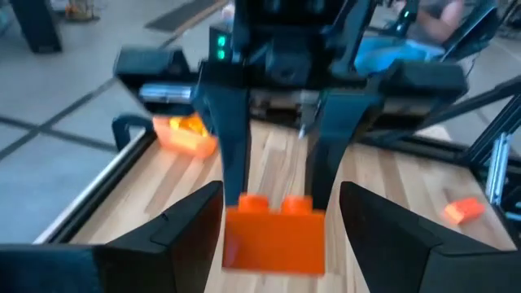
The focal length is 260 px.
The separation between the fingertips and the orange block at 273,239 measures 1.0 in.
